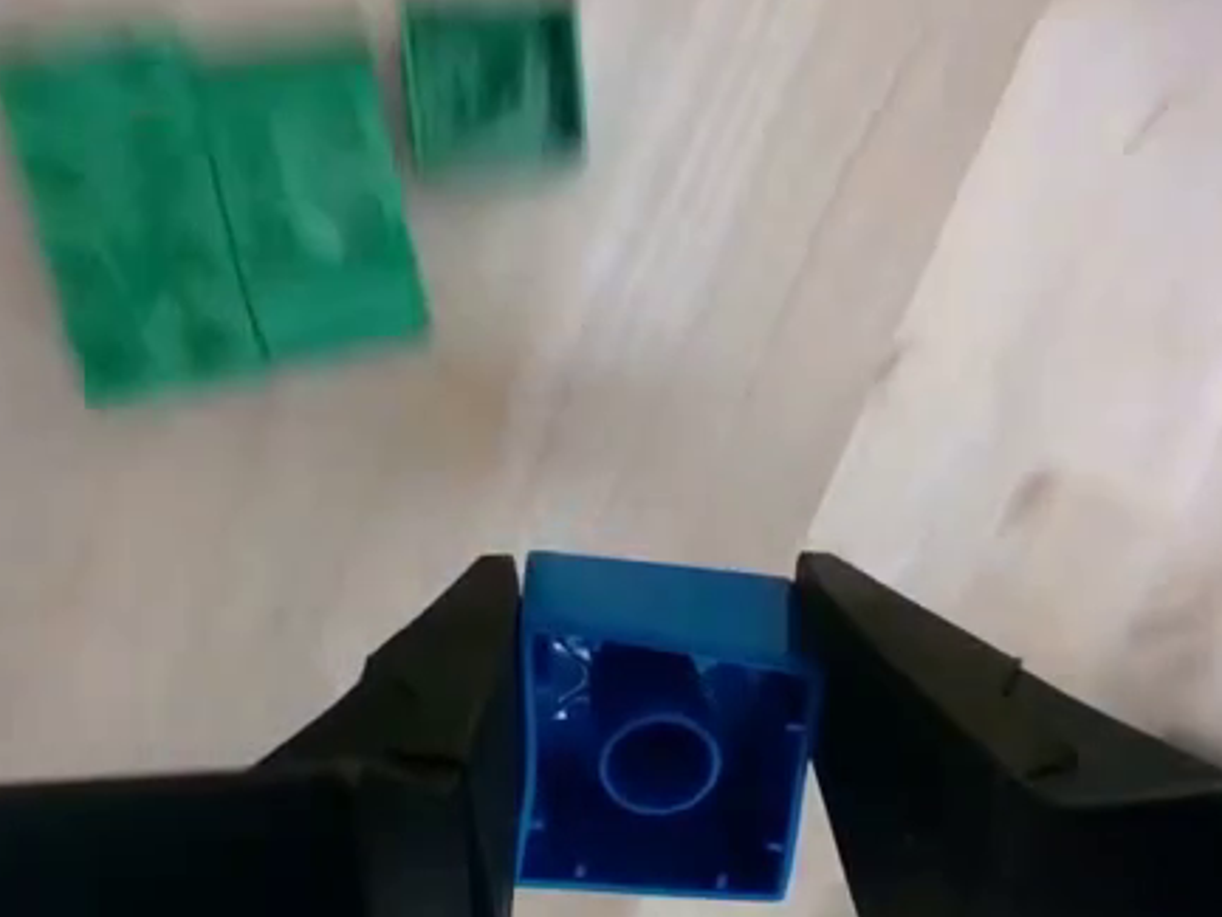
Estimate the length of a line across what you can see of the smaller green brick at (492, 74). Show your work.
True span ≈ 3.2 cm
Opposite edges: (402, 82), (577, 68)
Span in the image = sqrt((577 - 402)^2 + (82 - 68)^2) = 176 px
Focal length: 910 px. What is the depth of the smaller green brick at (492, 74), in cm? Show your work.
Distance from the camera = focal length * true span / span in the image = 910 * 3.2 / 176 = 16.5 cm
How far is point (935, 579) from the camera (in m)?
0.223
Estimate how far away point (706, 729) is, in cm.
9.0
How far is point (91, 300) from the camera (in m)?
0.159
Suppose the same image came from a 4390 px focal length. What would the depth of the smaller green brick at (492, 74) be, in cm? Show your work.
Distance from the camera = focal length * true span / span in the image = 4390 * 3.2 / 176 = 79.8 cm
